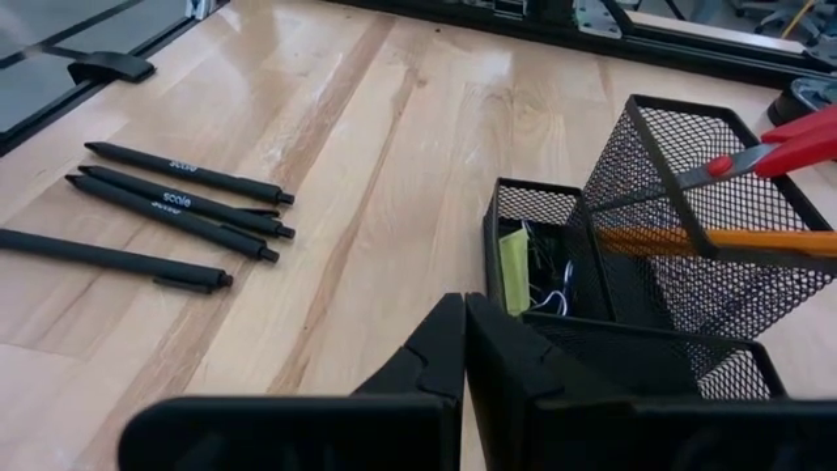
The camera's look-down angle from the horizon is 47°.
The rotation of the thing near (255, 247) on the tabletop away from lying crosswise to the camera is 21°.
